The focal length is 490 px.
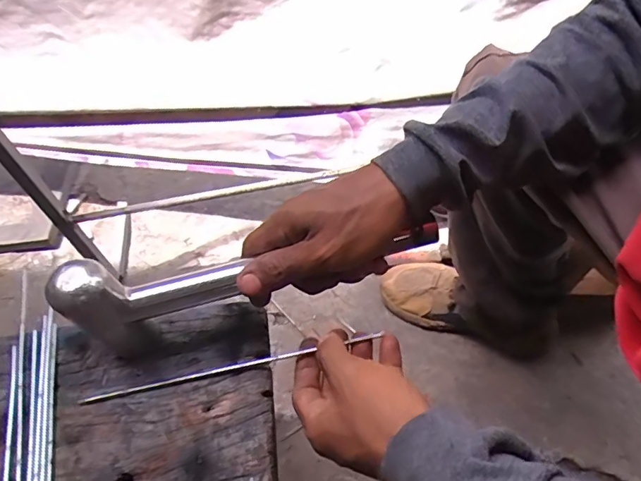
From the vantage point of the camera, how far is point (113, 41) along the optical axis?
842mm

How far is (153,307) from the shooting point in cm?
34.4

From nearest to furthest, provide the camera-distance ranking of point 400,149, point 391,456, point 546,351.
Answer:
point 391,456, point 400,149, point 546,351

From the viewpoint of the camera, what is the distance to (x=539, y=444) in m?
0.685

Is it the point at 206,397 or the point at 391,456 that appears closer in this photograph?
the point at 391,456

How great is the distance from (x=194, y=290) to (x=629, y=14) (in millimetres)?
349

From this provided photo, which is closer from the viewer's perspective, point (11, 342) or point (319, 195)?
point (319, 195)

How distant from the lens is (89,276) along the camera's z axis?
31.3 centimetres

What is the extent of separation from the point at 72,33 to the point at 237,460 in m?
0.765

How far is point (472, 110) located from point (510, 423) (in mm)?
550

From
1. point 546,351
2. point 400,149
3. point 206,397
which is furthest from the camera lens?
point 546,351

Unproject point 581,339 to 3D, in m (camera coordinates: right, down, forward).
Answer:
(0.416, 0.158, 0.758)

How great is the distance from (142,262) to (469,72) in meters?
0.684

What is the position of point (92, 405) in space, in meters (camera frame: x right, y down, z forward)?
(-0.164, 0.119, 0.359)

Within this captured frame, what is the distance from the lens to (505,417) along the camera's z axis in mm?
709

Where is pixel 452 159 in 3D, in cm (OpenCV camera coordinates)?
(8.5, -5.2, 30.9)

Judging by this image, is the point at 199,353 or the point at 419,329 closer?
the point at 199,353

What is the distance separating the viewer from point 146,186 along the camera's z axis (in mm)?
1003

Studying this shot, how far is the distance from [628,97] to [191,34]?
0.668 meters

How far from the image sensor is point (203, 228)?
0.954m

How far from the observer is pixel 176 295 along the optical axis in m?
0.345

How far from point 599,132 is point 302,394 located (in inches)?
10.90

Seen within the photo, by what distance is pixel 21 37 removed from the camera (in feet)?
2.671
